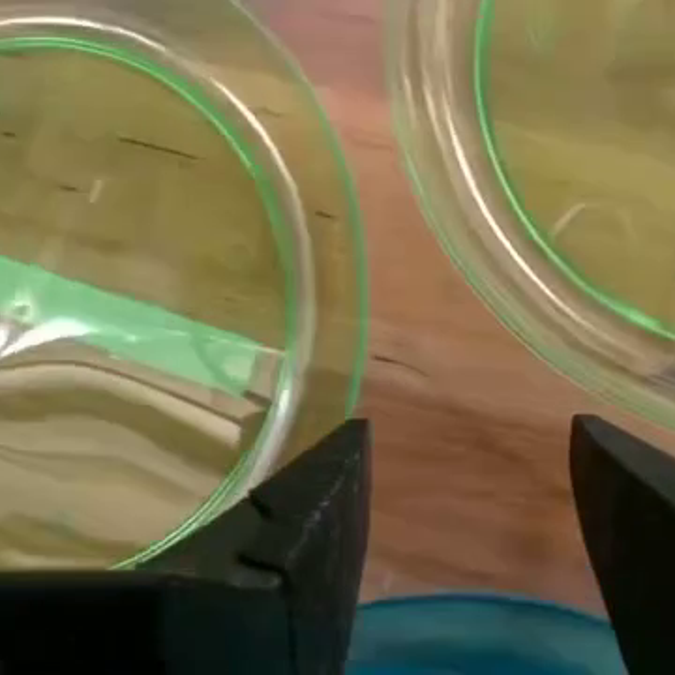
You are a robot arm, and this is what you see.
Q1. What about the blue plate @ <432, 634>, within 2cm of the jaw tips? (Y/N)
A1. N

